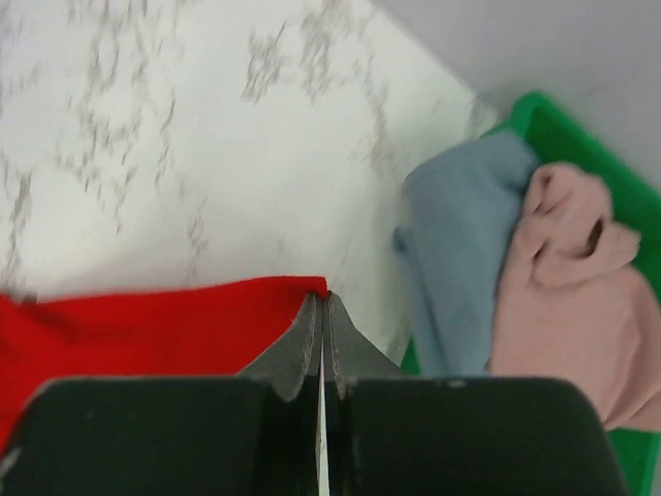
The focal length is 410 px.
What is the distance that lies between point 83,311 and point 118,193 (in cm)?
7.2

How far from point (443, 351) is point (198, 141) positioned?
206 mm

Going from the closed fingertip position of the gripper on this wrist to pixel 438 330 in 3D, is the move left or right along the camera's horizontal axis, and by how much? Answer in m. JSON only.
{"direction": "right", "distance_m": 0.069}

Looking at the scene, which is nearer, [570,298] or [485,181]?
[485,181]

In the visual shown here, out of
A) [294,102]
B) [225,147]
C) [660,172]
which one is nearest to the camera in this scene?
[225,147]

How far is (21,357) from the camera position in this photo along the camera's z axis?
0.213m

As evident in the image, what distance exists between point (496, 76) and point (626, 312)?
249 millimetres

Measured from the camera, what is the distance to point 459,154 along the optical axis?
0.248 metres

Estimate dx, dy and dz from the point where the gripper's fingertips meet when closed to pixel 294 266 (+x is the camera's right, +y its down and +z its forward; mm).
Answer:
(-22, -9, 137)

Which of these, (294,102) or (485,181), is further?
(294,102)

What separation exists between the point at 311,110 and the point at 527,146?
198 mm

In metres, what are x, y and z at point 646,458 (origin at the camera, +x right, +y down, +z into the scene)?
(0.269, 0.177, 0.340)

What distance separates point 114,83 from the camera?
0.811 feet

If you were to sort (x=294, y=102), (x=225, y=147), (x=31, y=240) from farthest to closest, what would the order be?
(x=294, y=102) → (x=225, y=147) → (x=31, y=240)

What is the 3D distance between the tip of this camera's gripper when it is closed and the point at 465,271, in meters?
0.126

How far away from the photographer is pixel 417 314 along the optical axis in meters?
0.259

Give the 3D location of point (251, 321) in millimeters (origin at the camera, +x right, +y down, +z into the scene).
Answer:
(-48, 45, 252)

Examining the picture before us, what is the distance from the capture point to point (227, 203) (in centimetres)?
27.0

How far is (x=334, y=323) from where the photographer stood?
0.112 metres

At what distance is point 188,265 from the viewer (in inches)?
10.12

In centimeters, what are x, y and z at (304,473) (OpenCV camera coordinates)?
(-0.4, 3.7, 6.6)

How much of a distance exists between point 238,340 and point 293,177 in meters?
0.120

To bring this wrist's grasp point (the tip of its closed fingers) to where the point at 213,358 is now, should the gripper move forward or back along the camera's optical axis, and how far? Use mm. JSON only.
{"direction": "forward", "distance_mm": 94}

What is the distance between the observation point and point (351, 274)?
0.996 ft

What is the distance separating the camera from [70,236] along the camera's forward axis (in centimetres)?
23.2

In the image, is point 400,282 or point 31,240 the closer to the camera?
point 31,240

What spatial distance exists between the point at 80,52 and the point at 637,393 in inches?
19.52
